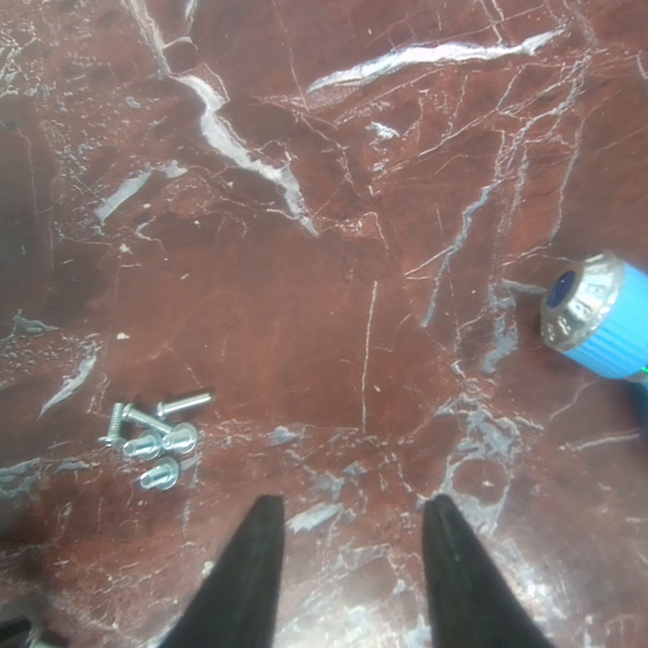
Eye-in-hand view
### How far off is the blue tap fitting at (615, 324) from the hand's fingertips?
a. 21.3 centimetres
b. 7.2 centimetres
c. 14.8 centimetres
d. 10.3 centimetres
d. 10.3 centimetres

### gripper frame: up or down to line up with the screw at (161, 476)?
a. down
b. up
a. down

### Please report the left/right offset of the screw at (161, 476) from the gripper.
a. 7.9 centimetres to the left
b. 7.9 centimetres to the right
a. 7.9 centimetres to the left

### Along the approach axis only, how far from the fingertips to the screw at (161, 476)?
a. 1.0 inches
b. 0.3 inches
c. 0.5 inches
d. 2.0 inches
d. 2.0 inches

